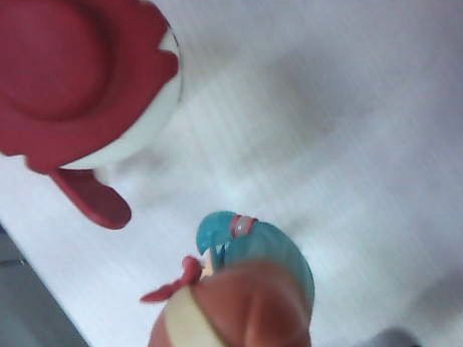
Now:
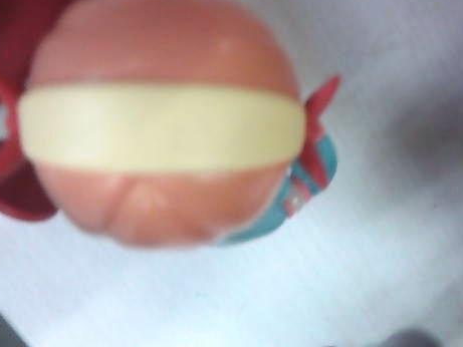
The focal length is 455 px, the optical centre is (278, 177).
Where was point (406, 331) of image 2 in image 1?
[389, 330]
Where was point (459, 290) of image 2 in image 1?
[431, 296]
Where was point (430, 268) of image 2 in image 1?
[407, 278]
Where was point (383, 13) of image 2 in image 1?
[365, 84]
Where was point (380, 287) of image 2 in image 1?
[368, 293]
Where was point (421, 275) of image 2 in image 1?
[400, 284]
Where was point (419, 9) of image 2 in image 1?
[391, 82]
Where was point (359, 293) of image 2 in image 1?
[351, 298]
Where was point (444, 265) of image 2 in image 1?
[418, 276]
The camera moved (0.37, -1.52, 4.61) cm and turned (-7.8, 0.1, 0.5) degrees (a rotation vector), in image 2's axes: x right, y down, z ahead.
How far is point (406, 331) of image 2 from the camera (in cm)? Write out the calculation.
In image 1: (389, 330)
Lens distortion: small
Without the rotation = (389, 330) rotated by (7.8, -0.1, -0.5) degrees = (385, 263)
Parallax in y = 263 − 331 = -68 px
Pixels from centre = 263 − 177 = 86 px
Depth = (focal length × move down − pixels from centre × move ahead) ÷ parallax = (455 × (-1.52) − 86 × 4.61) ÷ (-68) = (-691.6 − 396.46) ÷ (-68) = -1088.06 ÷ (-68) = 16.0 cm
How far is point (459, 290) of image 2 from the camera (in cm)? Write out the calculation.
In image 1: (431, 296)
Lens distortion: small
Without the rotation = (431, 296) rotated by (7.8, -0.1, -0.5) degrees = (427, 230)
Parallax in y = 230 − 290 = -60 px
Pixels from centre = 230 − 177 = 53 px
Depth = (focal length × move down − pixels from centre × move ahead) ÷ parallax = (455 × (-1.52) − 53 × 4.61) ÷ (-60) = (-691.6 − 244.33) ÷ (-60) = -935.93 ÷ (-60) = 15.6 cm
